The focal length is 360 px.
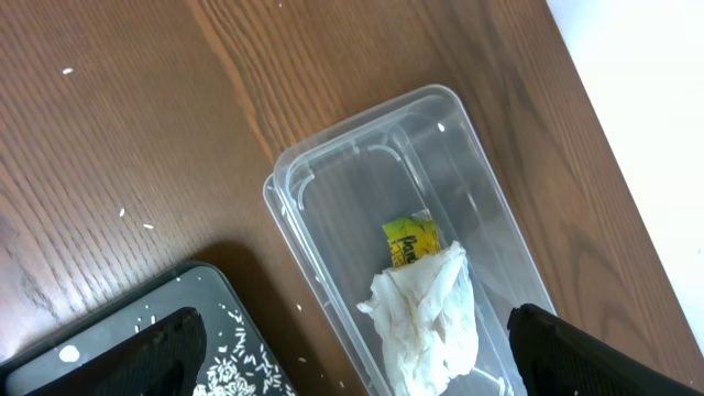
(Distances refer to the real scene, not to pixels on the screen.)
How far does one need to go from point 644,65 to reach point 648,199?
15.4cm

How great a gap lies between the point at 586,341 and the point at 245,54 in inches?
12.37

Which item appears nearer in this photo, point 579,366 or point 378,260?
point 579,366

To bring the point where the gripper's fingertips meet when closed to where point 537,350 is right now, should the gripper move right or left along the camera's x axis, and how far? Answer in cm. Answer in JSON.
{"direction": "right", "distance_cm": 4.1}

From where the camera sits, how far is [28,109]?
0.861 feet

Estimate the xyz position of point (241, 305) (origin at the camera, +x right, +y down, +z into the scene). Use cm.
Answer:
(-9.2, 8.7, 29.3)

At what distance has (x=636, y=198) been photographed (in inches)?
16.45

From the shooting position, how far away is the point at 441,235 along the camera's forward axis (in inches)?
13.54

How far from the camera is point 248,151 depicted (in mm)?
304

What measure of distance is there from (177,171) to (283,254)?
110 mm

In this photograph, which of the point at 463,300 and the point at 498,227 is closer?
the point at 463,300

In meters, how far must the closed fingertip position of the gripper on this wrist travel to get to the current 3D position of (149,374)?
0.047

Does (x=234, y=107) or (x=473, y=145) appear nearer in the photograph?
(x=234, y=107)

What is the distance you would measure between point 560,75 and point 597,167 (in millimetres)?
114

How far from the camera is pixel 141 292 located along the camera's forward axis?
274 millimetres

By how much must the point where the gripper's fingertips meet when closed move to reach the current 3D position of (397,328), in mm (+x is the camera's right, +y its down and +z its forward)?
(38, 76, 206)

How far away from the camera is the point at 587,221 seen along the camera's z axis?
1.316 ft

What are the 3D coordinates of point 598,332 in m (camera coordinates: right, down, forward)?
(0.277, 0.151, 0.399)

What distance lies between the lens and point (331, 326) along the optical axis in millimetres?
316

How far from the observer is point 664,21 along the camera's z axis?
12.51 inches

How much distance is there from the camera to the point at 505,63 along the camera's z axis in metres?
0.379

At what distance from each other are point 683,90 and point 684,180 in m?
0.096

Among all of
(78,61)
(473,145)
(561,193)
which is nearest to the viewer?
(78,61)

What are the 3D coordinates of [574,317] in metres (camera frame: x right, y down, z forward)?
(0.244, 0.131, 0.391)

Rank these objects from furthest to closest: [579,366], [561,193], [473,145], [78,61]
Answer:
[561,193], [473,145], [78,61], [579,366]

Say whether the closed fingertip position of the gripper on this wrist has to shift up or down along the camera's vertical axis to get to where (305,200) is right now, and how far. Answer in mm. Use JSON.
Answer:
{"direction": "up", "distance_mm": 32}

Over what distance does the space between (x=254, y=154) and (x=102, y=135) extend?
0.115 m
